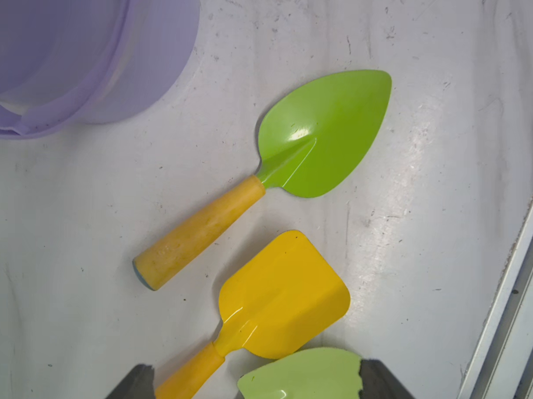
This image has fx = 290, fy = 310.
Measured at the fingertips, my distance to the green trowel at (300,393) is 15.9 cm.
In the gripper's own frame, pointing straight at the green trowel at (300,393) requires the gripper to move down.
